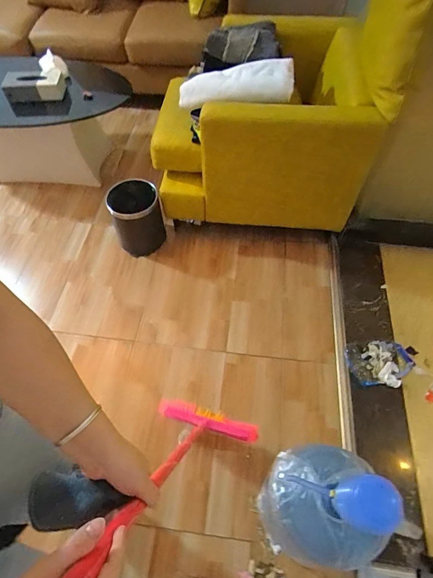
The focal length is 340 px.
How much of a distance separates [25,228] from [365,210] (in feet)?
5.138

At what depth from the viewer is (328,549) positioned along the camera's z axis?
2.371 ft

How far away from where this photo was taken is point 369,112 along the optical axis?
103.4 centimetres

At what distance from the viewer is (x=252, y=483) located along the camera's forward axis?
3.576 ft

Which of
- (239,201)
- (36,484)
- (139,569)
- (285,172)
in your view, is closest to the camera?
(36,484)

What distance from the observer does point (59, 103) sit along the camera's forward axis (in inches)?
58.04

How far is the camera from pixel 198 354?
4.388ft

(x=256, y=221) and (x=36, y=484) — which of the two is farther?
(x=256, y=221)

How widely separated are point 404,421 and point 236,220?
0.997 meters

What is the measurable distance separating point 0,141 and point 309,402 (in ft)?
6.357

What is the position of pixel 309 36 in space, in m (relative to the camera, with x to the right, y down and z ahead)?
(0.339, -0.927, 1.249)

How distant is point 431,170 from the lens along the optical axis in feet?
4.469

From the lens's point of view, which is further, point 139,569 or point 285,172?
point 285,172

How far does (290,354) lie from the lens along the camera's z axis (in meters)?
1.315

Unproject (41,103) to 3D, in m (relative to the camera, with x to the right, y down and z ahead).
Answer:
(-0.755, -0.799, 1.471)

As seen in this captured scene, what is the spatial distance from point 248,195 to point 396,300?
75.1 centimetres

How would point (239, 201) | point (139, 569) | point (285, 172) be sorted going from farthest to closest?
point (239, 201)
point (285, 172)
point (139, 569)

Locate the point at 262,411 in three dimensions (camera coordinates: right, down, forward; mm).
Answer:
(168, 444, 1233)

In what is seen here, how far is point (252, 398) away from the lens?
125.7 cm

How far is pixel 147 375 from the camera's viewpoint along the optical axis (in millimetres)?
1320

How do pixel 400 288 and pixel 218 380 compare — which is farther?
pixel 400 288

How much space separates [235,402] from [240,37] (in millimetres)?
1376

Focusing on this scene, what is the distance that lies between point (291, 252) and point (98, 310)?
34.73 inches
